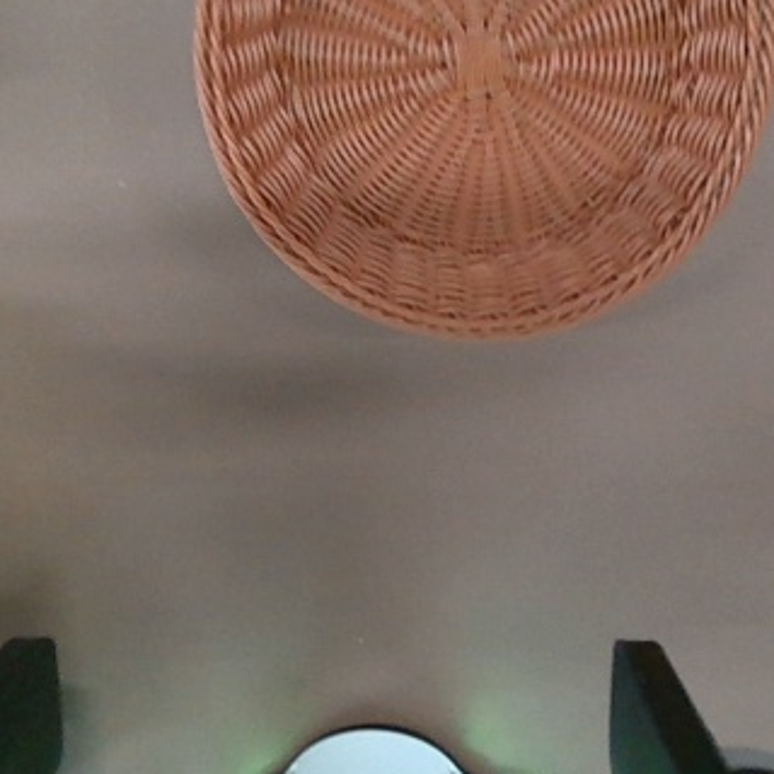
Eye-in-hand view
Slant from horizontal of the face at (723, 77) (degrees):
59°
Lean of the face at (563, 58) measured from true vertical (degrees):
88°
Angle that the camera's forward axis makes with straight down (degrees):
24°
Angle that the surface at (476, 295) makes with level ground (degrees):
55°
